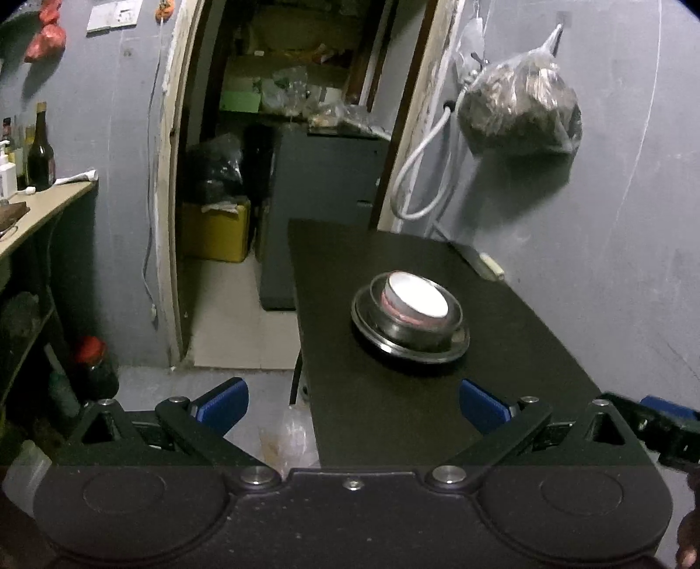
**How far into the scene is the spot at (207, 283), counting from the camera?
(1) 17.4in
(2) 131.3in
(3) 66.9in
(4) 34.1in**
3

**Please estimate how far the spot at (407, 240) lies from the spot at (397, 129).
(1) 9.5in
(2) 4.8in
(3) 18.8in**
3

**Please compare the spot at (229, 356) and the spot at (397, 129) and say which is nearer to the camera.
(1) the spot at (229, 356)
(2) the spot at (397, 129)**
2

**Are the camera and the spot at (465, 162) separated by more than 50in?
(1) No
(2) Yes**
1

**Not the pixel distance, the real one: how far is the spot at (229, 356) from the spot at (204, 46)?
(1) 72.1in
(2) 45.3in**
1

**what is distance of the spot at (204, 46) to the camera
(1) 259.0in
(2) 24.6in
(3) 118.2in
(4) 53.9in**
4

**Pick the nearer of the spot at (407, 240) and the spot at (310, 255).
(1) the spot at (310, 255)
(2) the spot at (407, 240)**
1

